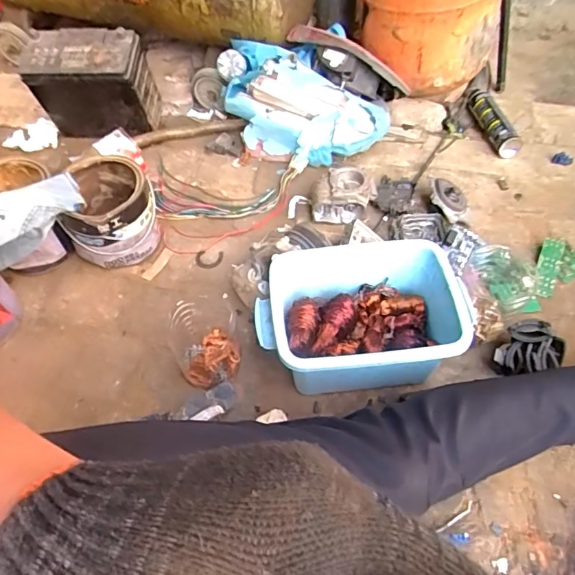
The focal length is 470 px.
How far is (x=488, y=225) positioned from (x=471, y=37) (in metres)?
0.378

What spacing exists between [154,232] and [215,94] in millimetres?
482

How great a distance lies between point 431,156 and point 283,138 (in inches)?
12.76

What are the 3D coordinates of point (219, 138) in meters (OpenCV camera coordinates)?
(-0.159, -0.347, 1.104)

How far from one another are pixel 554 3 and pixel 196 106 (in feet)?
3.038

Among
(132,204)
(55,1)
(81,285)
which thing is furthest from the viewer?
(55,1)

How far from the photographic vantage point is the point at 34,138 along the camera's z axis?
3.844 feet

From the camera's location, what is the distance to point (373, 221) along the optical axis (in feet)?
3.094

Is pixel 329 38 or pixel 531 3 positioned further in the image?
pixel 531 3

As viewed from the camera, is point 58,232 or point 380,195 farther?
point 380,195

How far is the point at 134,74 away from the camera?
1024 millimetres

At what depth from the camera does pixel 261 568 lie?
105mm

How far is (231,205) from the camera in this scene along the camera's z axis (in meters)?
1.014

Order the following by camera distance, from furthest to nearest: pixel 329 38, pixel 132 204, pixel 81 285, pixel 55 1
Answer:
1. pixel 55 1
2. pixel 329 38
3. pixel 81 285
4. pixel 132 204

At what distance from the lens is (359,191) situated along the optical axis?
2.997 ft

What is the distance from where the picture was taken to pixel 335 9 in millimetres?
1260

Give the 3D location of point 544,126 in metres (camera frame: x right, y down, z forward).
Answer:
(0.570, -0.357, 1.049)

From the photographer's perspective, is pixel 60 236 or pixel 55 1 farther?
pixel 55 1

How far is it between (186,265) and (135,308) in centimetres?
12.9

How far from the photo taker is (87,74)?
98.3cm

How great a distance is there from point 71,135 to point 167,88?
284mm

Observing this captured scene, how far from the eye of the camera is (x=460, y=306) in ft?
2.161

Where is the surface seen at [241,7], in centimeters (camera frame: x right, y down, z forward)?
(-10.1, -61.0, 103.1)
